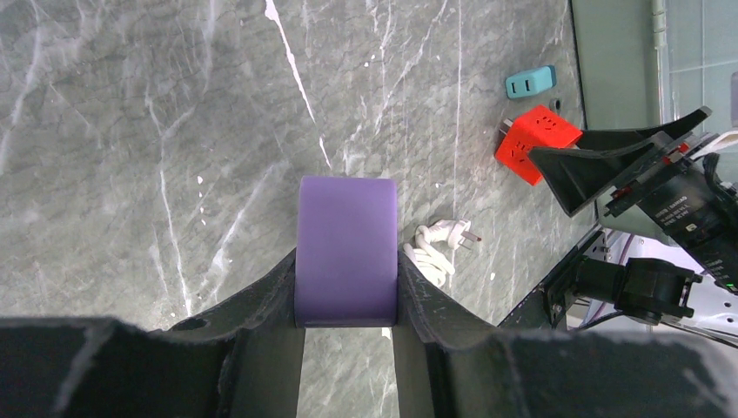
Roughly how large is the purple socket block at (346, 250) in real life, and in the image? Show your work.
True size ≈ 4.7 cm
Edge pixels: (346, 178), (346, 326)
Size in pixels = 326 - 178 = 148 px
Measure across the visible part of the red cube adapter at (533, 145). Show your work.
True size ≈ 7.7 cm
Edge pixels: (514, 171), (557, 115)
Size in pixels = sqrt((557 - 514)^2 + (171 - 115)^2) = 71 px
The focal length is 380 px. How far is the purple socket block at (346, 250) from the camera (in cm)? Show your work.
Distance from the camera = focal length * true size / size in pixels = 380 * 4.7 / 148 = 12.1 cm
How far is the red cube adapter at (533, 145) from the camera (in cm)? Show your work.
Distance from the camera = focal length * true size / size in pixels = 380 * 7.7 / 71 = 41.2 cm
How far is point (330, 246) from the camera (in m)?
0.116
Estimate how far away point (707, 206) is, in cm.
30.8
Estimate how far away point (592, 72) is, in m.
0.539
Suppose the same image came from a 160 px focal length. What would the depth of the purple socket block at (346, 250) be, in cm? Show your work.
Distance from the camera = focal length * true size / size in pixels = 160 * 4.7 / 148 = 5.1 cm
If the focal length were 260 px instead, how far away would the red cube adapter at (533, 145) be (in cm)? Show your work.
Distance from the camera = focal length * true size / size in pixels = 260 * 7.7 / 71 = 28.2 cm
